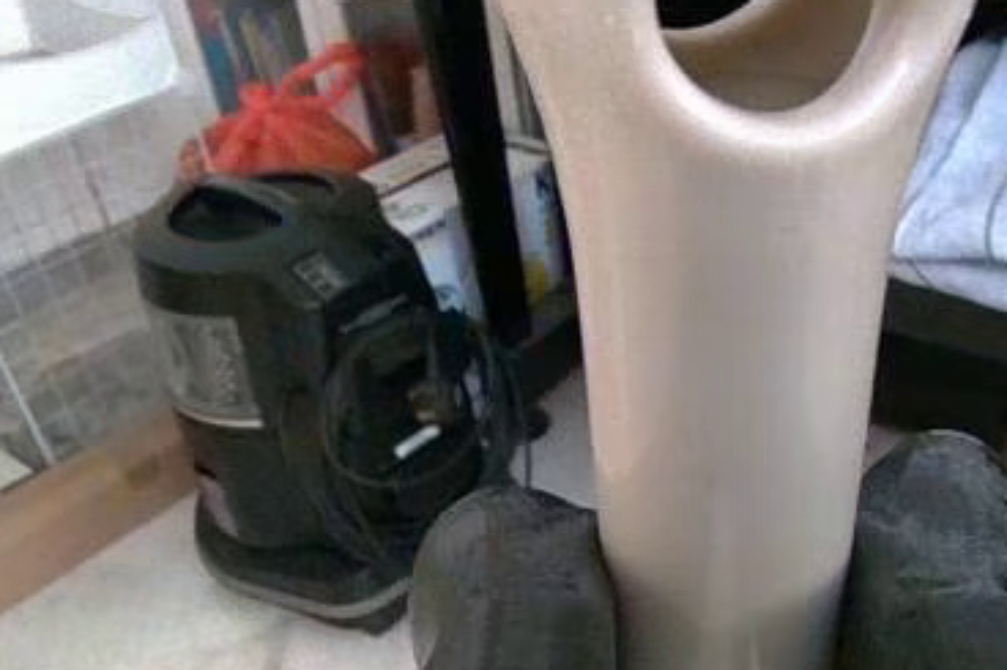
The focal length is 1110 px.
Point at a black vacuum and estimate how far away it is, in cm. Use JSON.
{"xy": [343, 408], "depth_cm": 99.5}
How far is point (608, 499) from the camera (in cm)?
8.6
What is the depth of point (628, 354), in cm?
7.6
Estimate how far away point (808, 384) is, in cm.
7.6
